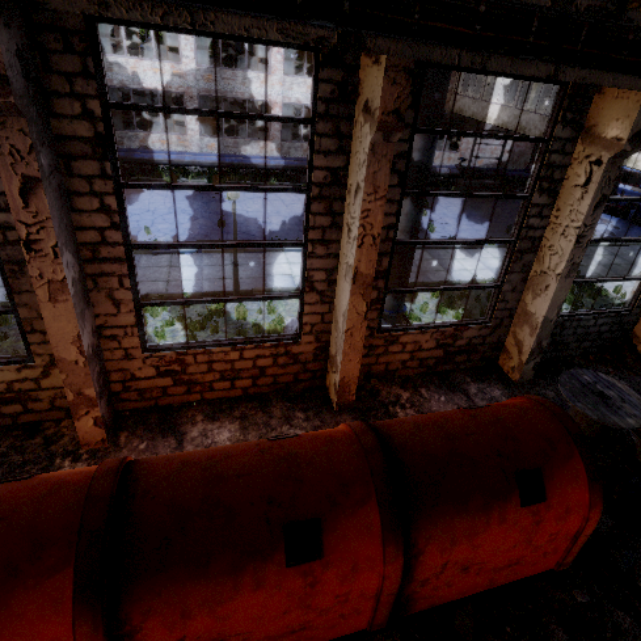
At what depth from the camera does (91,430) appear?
7.57 m

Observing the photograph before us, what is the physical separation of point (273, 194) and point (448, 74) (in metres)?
15.8

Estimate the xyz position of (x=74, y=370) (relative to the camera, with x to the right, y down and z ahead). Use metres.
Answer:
(-3.73, 0.73, 6.84)

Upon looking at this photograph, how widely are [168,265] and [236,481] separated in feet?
36.7

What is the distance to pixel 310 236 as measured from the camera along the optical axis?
7.31 metres

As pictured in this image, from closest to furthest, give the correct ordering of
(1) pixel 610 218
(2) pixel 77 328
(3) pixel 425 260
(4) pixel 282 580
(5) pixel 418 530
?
1. (4) pixel 282 580
2. (5) pixel 418 530
3. (2) pixel 77 328
4. (3) pixel 425 260
5. (1) pixel 610 218

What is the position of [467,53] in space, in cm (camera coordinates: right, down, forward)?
(197, -357, 524)

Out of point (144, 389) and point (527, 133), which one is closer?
point (144, 389)

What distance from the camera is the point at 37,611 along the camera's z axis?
163 inches

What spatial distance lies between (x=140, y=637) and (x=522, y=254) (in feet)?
28.3

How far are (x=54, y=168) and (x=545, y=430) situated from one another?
24.8ft

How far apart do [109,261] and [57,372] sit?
2.37 meters

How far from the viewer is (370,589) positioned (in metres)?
5.03

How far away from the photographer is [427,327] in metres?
9.18

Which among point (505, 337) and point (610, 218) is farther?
point (610, 218)

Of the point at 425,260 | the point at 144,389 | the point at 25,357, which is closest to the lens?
the point at 25,357

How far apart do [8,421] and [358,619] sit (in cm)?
680

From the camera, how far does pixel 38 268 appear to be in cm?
586

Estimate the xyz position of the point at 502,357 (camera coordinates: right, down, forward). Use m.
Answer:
(4.58, 0.90, 10.17)

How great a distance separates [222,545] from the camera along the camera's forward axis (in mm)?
4537

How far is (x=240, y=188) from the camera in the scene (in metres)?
6.62

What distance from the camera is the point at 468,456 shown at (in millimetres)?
5405
